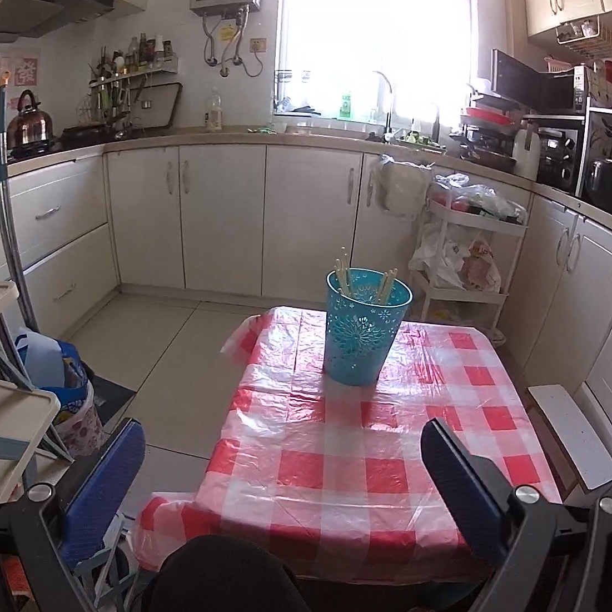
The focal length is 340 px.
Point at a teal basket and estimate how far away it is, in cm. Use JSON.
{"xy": [362, 331], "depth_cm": 48.7}
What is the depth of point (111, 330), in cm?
137.7
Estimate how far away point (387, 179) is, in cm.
108.7
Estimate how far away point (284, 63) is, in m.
1.452
